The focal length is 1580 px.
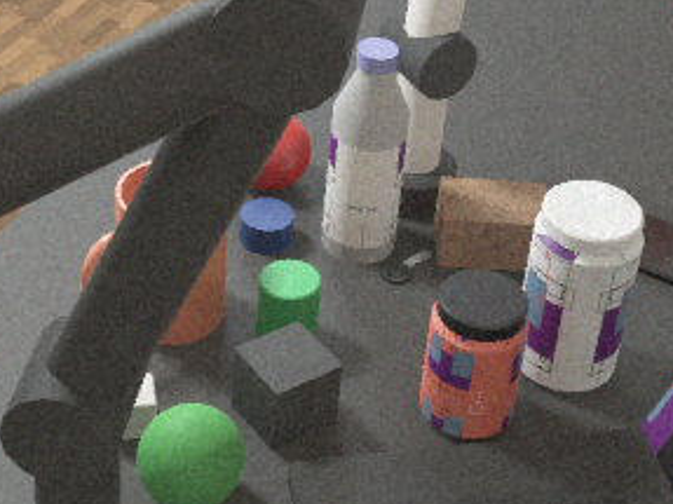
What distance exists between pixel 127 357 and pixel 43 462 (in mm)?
79

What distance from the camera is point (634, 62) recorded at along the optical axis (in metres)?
1.48

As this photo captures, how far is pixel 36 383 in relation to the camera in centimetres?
78.5

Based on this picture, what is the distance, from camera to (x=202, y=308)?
3.676 ft

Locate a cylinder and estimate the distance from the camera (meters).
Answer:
(287,296), 1.099 meters

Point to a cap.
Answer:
(266,226)

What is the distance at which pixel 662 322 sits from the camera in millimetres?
1187

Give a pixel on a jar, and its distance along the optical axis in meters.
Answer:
(580, 284), 1.052 meters

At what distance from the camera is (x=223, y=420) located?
992 millimetres

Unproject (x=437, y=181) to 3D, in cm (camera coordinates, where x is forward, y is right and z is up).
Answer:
(124.8, 8.0, 5.6)

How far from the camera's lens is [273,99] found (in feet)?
2.12

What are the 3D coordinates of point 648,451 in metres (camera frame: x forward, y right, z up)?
(1.057, 0.209, -0.133)

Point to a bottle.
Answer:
[366, 158]

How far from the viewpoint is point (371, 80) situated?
3.702ft

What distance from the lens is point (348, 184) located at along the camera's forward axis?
1.17m
